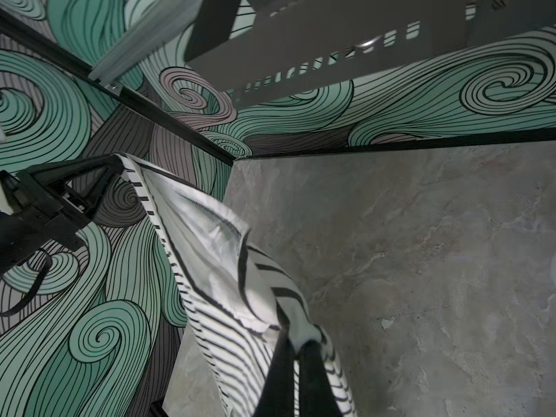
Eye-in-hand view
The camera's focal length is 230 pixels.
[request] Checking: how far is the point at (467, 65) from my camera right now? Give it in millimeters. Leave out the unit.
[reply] 301
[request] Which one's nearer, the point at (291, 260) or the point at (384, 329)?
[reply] point at (384, 329)
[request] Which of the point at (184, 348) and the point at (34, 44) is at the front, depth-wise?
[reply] point at (34, 44)
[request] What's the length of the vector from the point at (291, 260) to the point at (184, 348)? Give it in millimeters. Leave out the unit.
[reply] 414
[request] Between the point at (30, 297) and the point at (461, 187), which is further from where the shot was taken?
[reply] point at (30, 297)
